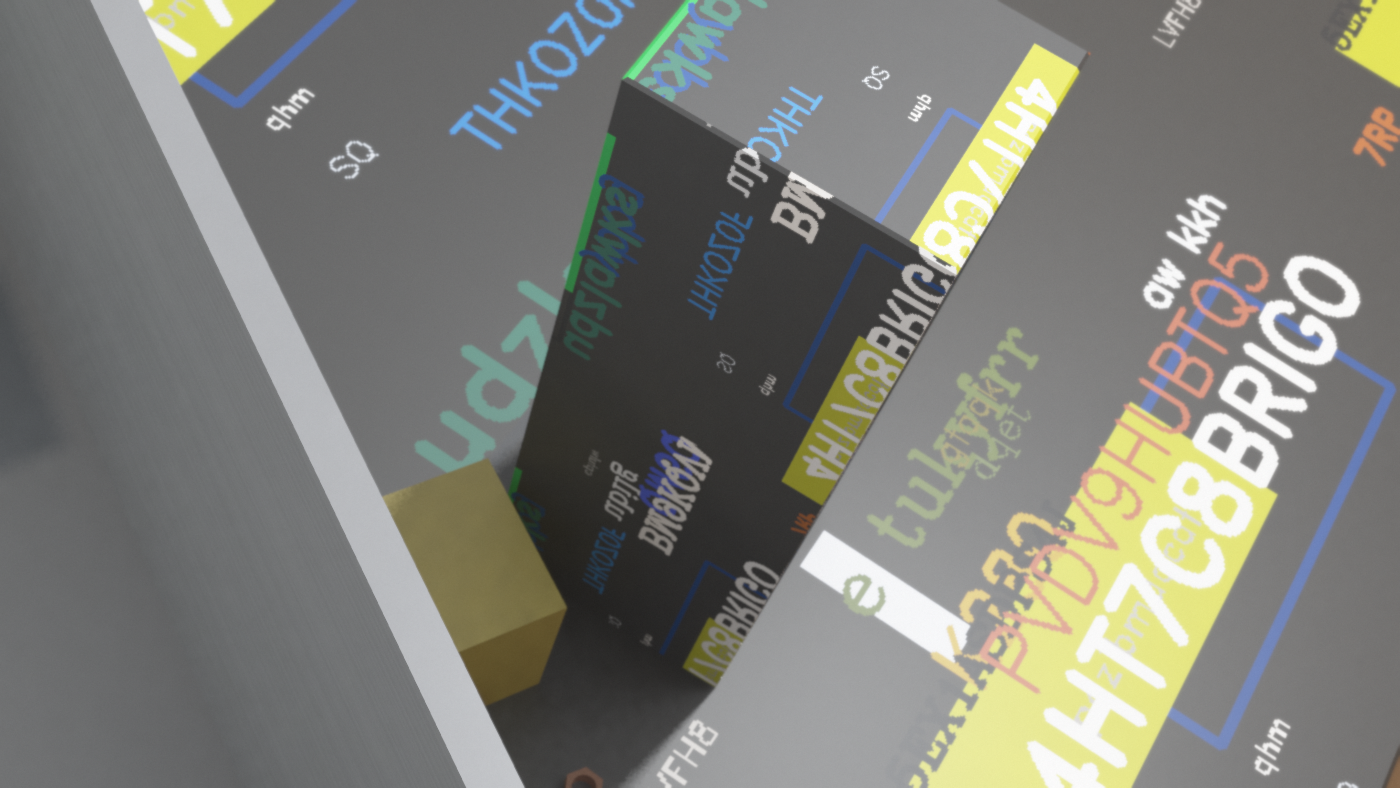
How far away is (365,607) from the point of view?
297 mm

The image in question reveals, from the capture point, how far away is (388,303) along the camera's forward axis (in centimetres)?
57.4

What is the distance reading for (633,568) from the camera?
0.505 meters

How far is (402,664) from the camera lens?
28.7 centimetres

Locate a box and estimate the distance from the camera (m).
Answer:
(762, 288), 0.390 m

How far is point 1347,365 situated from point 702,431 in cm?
29.7

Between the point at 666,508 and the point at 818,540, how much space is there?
101mm

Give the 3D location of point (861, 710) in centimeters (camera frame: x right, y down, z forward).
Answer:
(4.6, 9.0, 53.9)

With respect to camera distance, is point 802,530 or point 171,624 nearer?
point 802,530

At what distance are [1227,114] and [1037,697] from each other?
0.252 metres

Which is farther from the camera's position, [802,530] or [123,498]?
[123,498]

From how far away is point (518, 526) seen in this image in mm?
489

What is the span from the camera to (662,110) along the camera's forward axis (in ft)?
1.198

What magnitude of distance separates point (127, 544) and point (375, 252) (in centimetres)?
12.1

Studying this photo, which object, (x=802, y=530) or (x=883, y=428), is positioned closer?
(x=802, y=530)

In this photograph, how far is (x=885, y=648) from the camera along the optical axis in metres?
0.551

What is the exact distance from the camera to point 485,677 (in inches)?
19.50

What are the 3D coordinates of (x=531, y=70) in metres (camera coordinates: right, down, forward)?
(-0.056, -0.107, 0.632)
